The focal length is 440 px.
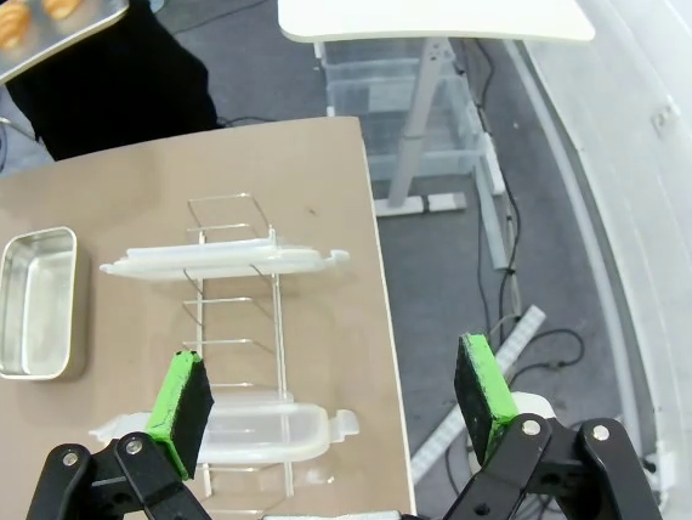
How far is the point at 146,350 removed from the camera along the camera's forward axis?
465mm

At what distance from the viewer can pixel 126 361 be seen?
1.509 ft

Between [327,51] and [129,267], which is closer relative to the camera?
[129,267]

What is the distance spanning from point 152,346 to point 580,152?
1.659 m

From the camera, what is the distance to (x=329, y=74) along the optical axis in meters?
1.599

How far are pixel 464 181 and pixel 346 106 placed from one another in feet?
1.737

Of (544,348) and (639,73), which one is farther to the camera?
(544,348)

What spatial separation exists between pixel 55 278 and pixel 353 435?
1.399ft

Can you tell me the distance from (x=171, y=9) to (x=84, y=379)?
84.60 inches

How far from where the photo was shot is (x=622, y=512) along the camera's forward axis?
0.062m

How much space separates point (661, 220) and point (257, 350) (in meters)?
1.273

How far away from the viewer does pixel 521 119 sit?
5.580 feet

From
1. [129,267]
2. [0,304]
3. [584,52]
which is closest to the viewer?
[129,267]

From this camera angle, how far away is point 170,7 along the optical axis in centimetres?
192.3

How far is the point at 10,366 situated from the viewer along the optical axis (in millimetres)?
432

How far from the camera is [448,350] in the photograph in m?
1.383

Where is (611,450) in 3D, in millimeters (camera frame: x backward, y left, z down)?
(-78, -58, 42)

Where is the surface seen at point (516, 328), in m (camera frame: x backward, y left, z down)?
(-1.392, -0.570, 0.230)

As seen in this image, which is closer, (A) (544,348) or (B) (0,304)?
(B) (0,304)

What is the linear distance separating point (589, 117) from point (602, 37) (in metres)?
0.323

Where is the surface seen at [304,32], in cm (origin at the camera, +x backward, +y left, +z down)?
(-64.4, 6.7, -36.6)

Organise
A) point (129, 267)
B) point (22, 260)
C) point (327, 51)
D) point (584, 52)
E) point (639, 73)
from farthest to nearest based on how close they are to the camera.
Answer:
point (327, 51)
point (584, 52)
point (639, 73)
point (22, 260)
point (129, 267)

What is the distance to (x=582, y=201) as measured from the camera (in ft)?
5.076
